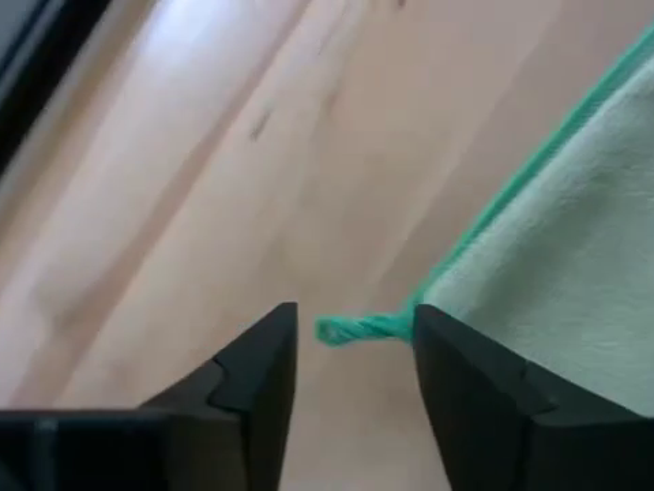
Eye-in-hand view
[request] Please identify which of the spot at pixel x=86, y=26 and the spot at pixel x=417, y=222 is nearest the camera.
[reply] the spot at pixel x=417, y=222
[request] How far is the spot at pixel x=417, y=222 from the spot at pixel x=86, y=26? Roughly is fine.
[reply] 17 centimeters
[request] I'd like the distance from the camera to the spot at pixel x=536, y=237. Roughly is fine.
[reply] 13 centimeters
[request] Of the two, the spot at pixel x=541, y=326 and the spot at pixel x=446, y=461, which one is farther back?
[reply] the spot at pixel x=541, y=326
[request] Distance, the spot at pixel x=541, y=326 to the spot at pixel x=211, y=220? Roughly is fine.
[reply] 12 centimeters
